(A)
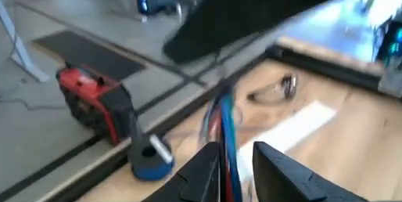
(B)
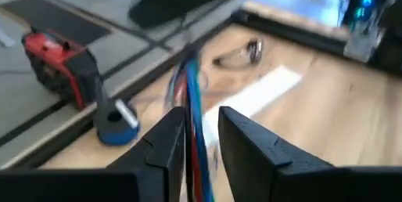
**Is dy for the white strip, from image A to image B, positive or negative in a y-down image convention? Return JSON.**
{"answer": "negative"}

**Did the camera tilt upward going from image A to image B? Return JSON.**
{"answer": "no"}

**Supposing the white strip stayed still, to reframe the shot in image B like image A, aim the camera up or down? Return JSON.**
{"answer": "up"}

